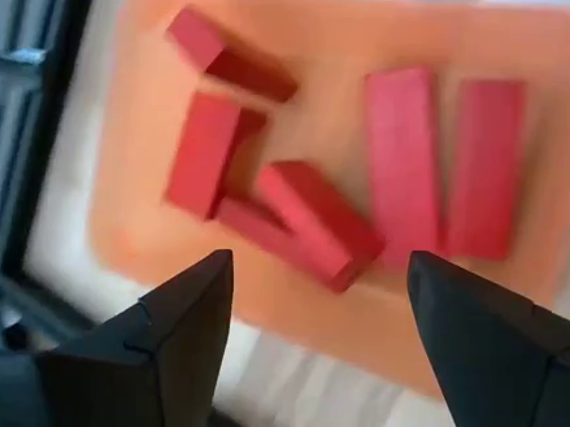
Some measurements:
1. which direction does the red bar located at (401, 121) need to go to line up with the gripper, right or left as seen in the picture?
Left
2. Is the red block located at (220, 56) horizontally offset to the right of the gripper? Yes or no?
No
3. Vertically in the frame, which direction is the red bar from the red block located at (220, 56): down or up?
Down
